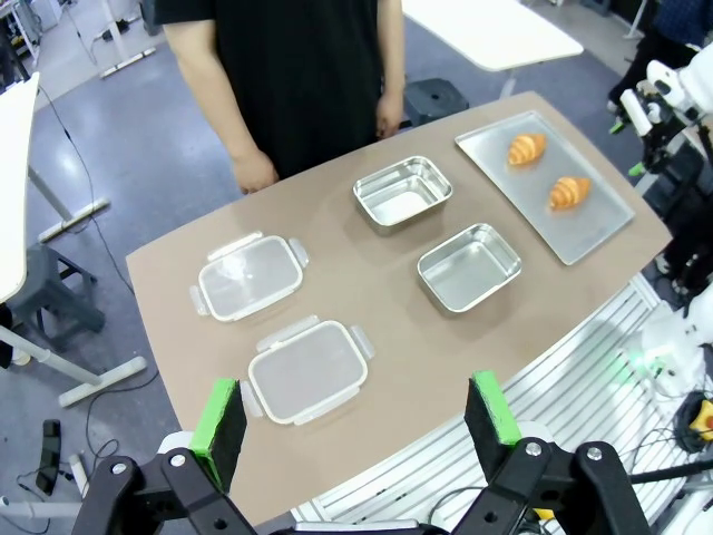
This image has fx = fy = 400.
1. I'd like the distance from the camera to the point at (109, 118).
2.26 m.
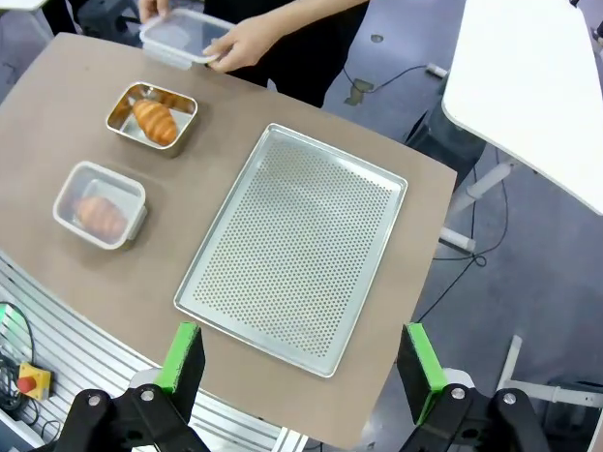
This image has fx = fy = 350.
2. I'd like the distance from the camera to the point at (71, 434).
0.07 m.
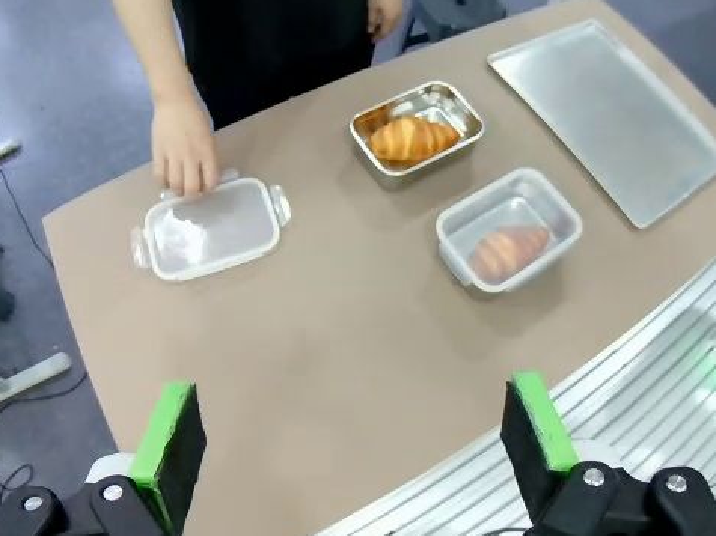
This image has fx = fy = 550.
3. I'd like the distance from the camera to the point at (27, 94).
2.02 m.
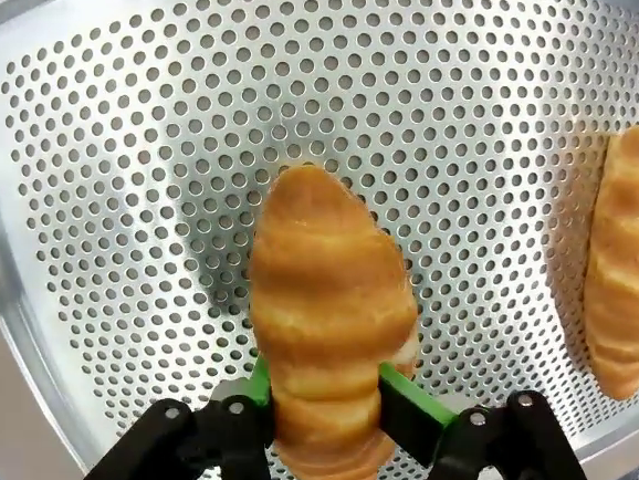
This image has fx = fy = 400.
4. I'd like the distance from the camera to the point at (630, 149).
0.12 m.
